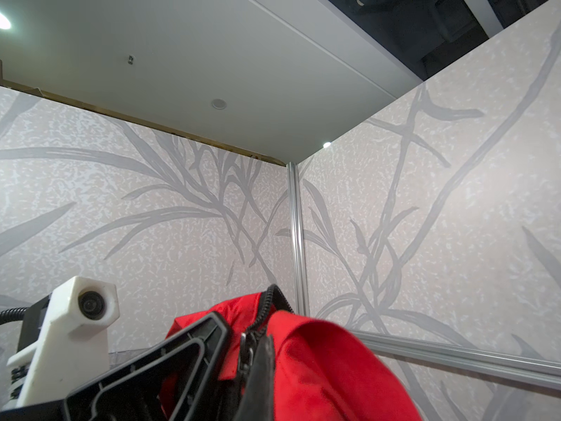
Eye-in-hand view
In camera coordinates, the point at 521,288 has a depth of 0.414 meters.
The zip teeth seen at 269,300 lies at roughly 0.125 meters from the camera.
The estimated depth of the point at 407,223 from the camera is 0.575 meters.
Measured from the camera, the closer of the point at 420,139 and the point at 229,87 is the point at 420,139.
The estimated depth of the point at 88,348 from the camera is 0.148 meters.
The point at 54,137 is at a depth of 0.528 meters.
